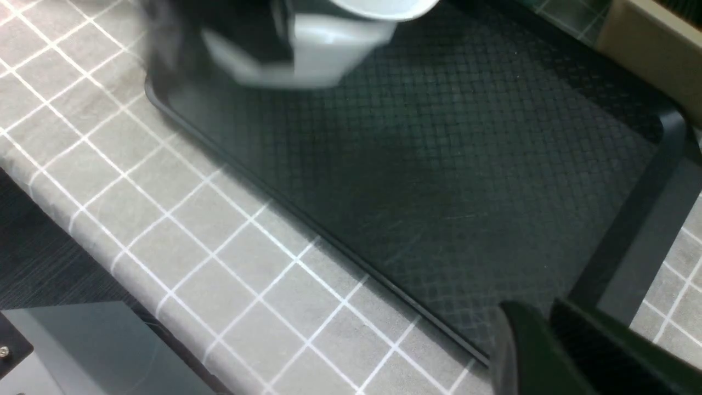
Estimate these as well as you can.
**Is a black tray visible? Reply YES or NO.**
YES

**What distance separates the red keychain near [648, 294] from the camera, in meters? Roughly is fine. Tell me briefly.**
I can't spot any red keychain.

